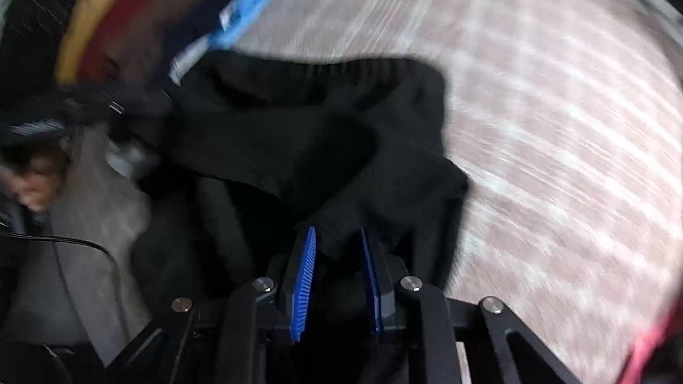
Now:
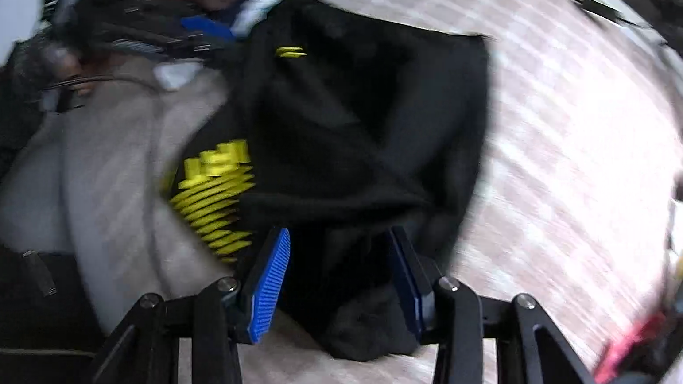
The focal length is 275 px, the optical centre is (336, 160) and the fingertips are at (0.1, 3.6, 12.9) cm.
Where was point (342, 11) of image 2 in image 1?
[262, 60]
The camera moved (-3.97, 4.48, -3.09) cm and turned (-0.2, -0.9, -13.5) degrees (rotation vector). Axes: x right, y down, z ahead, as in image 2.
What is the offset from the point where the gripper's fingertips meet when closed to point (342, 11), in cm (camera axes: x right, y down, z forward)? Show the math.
In image 1: (262, 60)
Lens distortion: too large to triangulate
Depth by eye ≈ 23.2 cm
Right of the camera ≈ 0.5 cm
Down from the camera ≈ -14.1 cm
From the fingertips = (right, down, depth) − fingertips = (0.5, -14.1, 23.2) − (0.1, 3.6, 12.9) = (0.4, -17.7, 10.3) cm
Would the fingertips close on that exact spot? no
